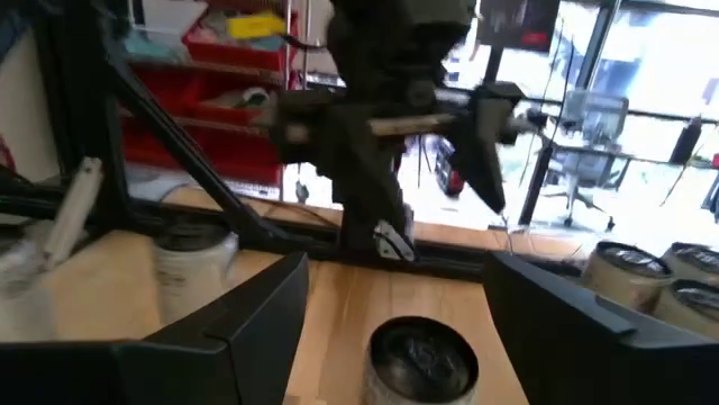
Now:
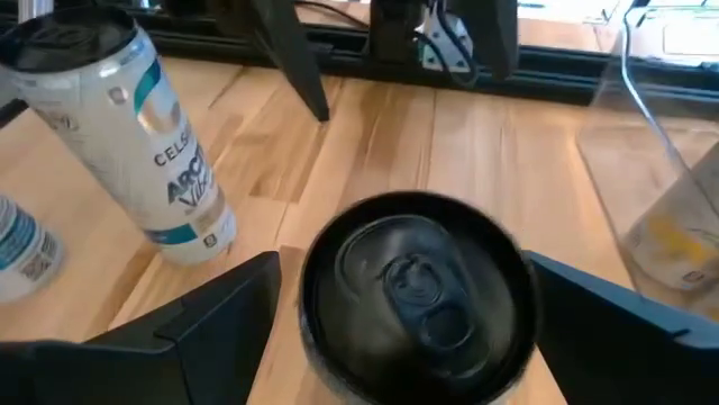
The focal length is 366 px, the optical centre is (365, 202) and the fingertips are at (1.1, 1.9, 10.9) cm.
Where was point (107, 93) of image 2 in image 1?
[208, 267]
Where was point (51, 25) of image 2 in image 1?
[183, 223]
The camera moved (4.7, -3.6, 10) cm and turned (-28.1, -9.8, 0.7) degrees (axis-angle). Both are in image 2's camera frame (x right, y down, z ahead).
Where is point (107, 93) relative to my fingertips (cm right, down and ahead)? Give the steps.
Match in image 1: (208, 267)
Lens distortion: small
With the camera's turn undone = (208, 267) rotated by (28.1, 9.8, -0.7) degrees = (274, 85)
Shift in x = 274 − 107 = 167 px
Pixels from centre = 274 − 365 = -91 px
Depth = (focal length × move right − pixels from centre × move ahead) ÷ shift = (366 × 4.7 − (-91) × 10) ÷ 167 = (1720.2 − (-910)) ÷ 167 = 2630.2 ÷ 167 = 15.7 cm
Right of the camera ≈ -11.3 cm
Down from the camera ≈ -4.7 cm
From the fingertips = (right, down, depth) − fingertips = (-11.3, -4.7, 15.7) − (1.1, 1.9, 10.9) = (-12.4, -6.6, 4.8) cm
Between the fingers? no
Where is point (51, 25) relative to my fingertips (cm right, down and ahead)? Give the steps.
Match in image 1: (183, 223)
Lens distortion: small
With the camera's turn undone = (183, 223) rotated by (28.1, 9.8, -0.7) degrees = (243, 40)
Shift in x = 243 − 51 = 192 px
Pixels from centre = 243 − 365 = -122 px
Depth = (focal length × move right − pixels from centre × move ahead) ÷ shift = (366 × 4.7 − (-122) × 10) ÷ 192 = (1720.2 − (-1220)) ÷ 192 = 2940.2 ÷ 192 = 15.3 cm
Right of the camera ≈ -13.3 cm
Down from the camera ≈ -7.5 cm
From the fingertips = (right, down, depth) − fingertips = (-13.3, -7.5, 15.3) − (1.1, 1.9, 10.9) = (-14.4, -9.4, 4.4) cm
Between the fingers? no
